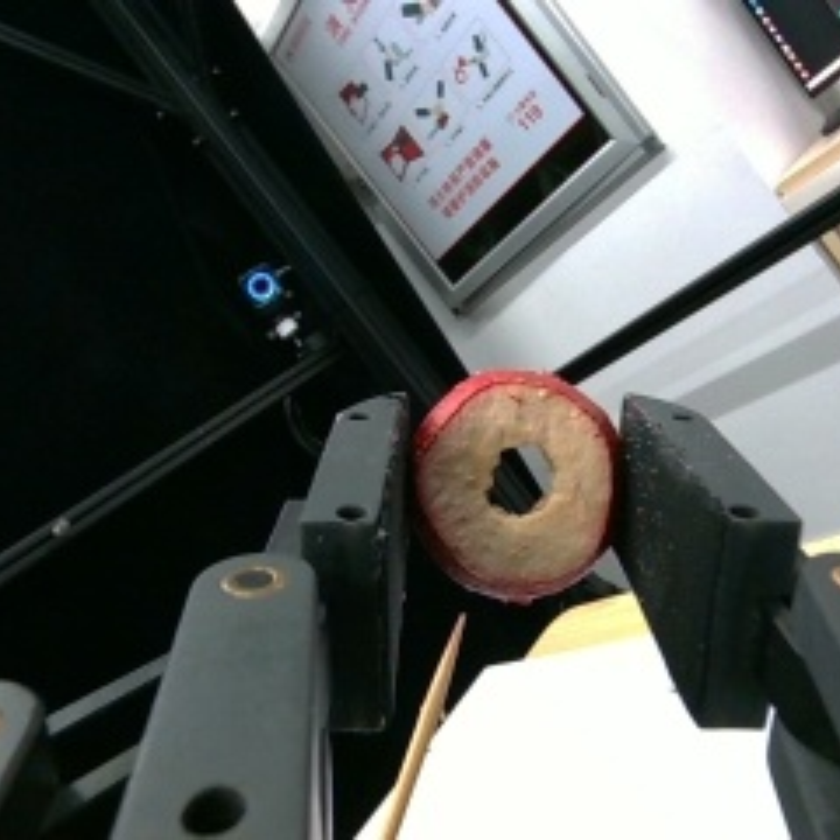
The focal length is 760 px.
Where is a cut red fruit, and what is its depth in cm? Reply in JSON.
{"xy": [512, 554], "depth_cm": 10.5}
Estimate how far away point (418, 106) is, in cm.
170.8
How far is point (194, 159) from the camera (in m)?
1.647
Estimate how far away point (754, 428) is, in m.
1.619
